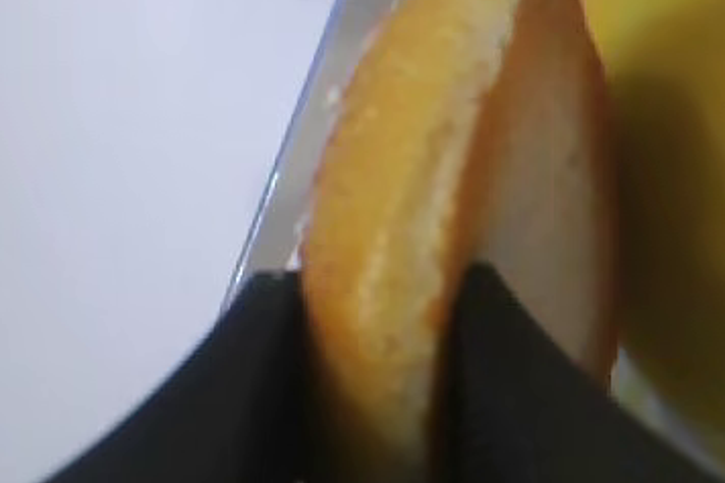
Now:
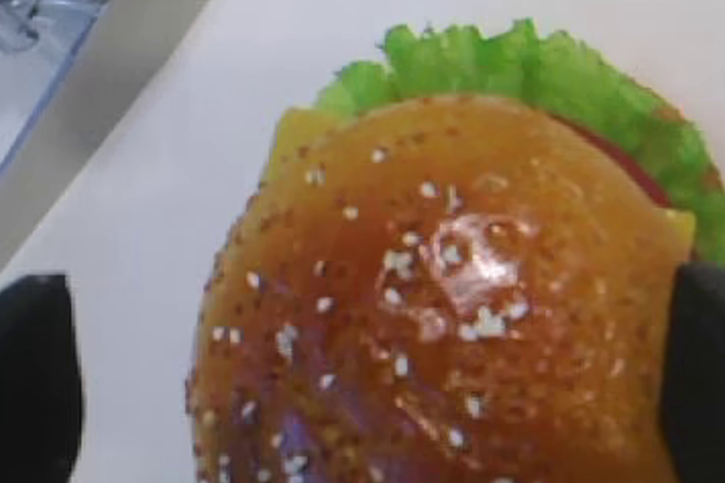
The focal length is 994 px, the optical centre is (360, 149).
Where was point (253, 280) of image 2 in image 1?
moved
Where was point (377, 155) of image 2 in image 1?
moved
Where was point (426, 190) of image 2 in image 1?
moved
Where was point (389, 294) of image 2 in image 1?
moved
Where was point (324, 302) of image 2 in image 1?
moved
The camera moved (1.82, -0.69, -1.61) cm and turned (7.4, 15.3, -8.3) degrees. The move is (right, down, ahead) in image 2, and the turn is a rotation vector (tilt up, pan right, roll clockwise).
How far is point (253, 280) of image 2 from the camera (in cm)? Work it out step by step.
Same point in image 1: it moved, so can't triangulate
Estimated depth ≈ 15.3 cm
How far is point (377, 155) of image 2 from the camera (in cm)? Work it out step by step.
Same point in image 1: it moved, so can't triangulate
Estimated depth ≈ 14.8 cm
